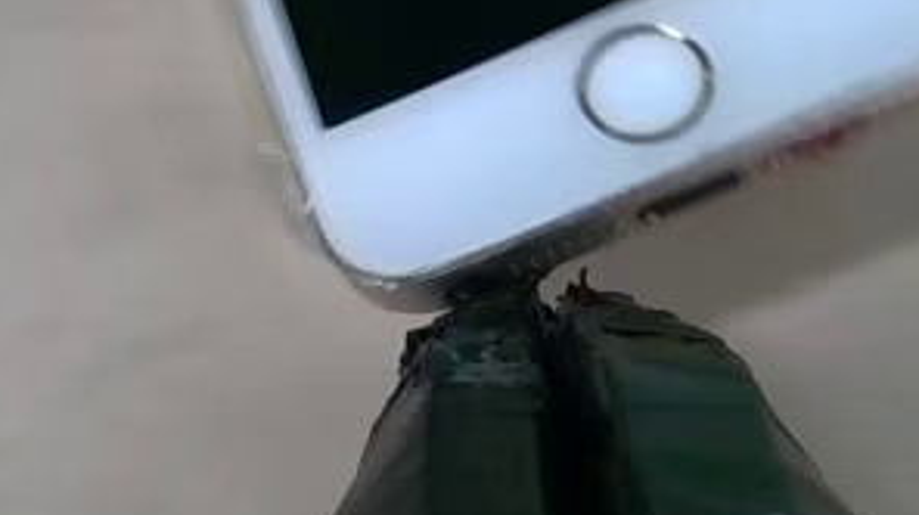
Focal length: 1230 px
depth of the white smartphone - 4.2 inches
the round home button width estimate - 0.4 inches
